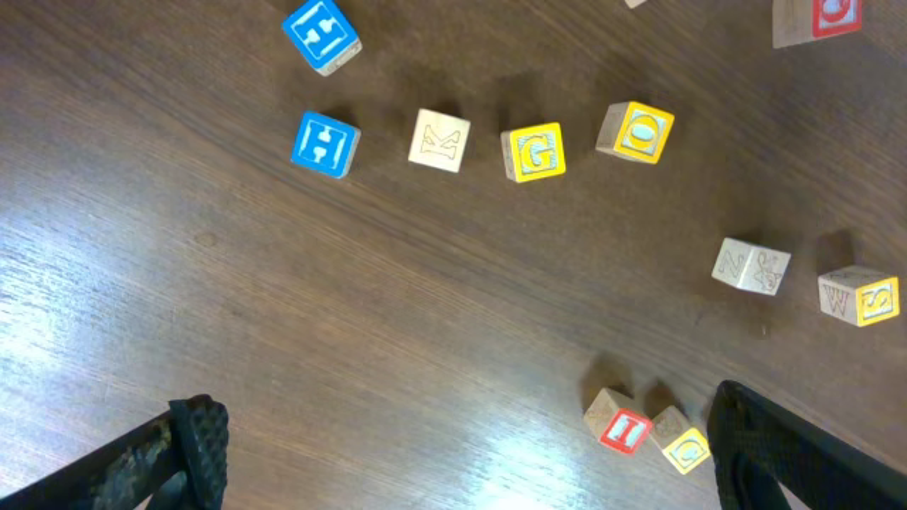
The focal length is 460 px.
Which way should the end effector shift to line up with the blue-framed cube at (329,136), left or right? Left
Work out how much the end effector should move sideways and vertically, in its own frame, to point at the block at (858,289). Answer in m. 0.278m to the right / 0.087m down
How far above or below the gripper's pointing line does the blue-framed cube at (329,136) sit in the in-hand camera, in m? 0.018m up
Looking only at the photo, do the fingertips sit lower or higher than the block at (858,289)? Lower
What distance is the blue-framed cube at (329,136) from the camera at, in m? Around 0.260m
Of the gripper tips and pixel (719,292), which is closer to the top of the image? Pixel (719,292)
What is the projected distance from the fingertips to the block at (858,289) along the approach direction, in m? Around 0.201m
